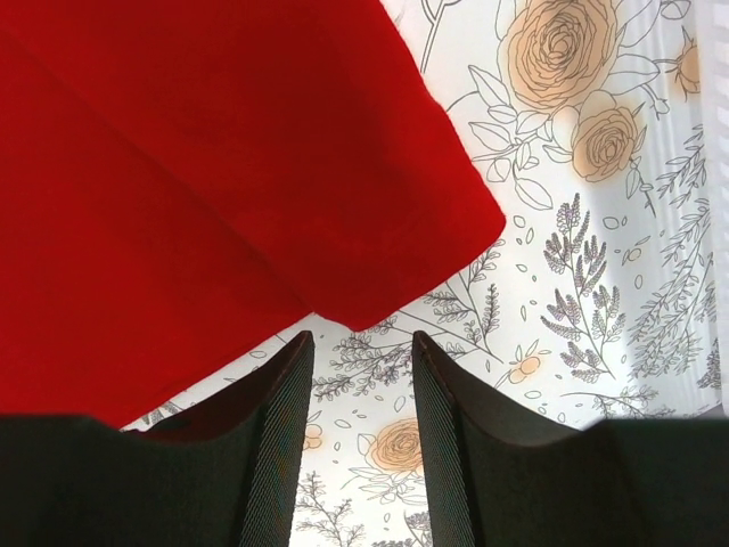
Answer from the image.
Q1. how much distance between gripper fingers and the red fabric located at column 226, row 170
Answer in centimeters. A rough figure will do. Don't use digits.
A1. seven centimetres

